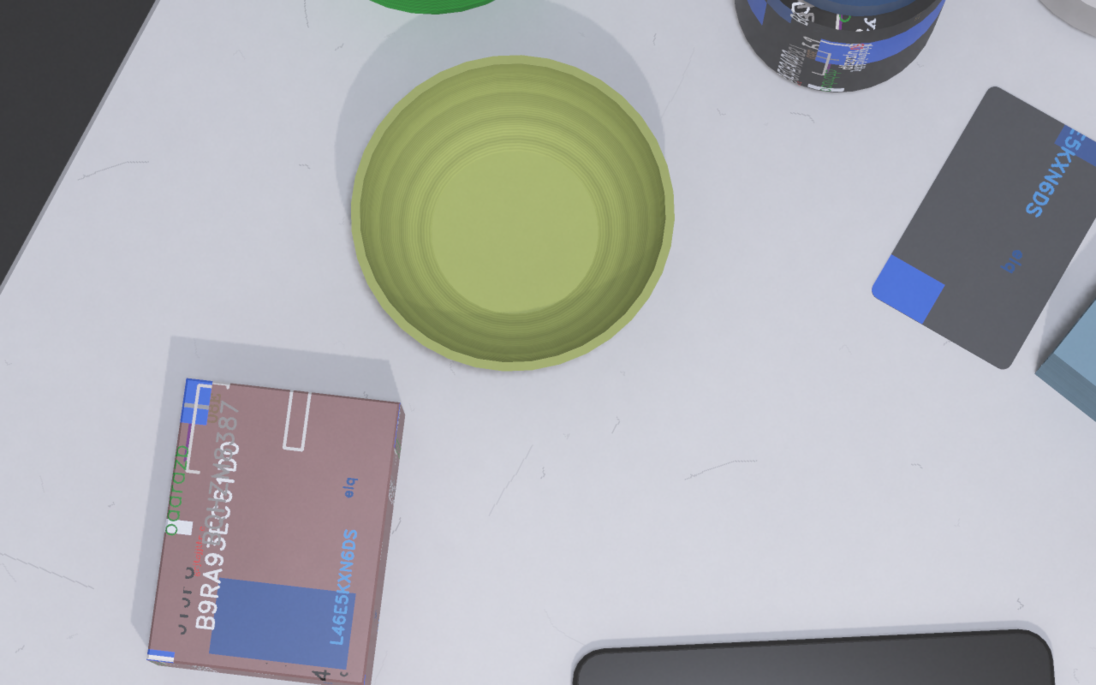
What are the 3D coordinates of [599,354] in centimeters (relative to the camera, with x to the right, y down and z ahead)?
(1.8, 0.4, 99.6)

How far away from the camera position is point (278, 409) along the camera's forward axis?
0.966m

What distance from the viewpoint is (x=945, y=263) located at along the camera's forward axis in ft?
3.279

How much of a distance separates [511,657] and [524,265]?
13.3cm

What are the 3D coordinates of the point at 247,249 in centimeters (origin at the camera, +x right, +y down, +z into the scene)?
(-10.3, -3.2, 100.4)

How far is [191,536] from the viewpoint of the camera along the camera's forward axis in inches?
37.74

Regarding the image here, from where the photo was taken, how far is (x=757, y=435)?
3.250 ft

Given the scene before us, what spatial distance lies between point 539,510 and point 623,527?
2.9cm

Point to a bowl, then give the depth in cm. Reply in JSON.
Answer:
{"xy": [512, 212], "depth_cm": 100.1}

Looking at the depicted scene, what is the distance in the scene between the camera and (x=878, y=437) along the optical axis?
99.0 cm

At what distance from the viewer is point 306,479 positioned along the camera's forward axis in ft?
3.154

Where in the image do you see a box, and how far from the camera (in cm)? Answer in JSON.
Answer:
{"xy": [276, 533], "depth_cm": 95.8}

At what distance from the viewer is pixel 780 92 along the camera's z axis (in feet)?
3.320

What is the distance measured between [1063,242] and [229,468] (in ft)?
0.963

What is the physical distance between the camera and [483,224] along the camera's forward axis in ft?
3.283

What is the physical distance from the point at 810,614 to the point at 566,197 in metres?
0.164

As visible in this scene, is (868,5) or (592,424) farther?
(592,424)
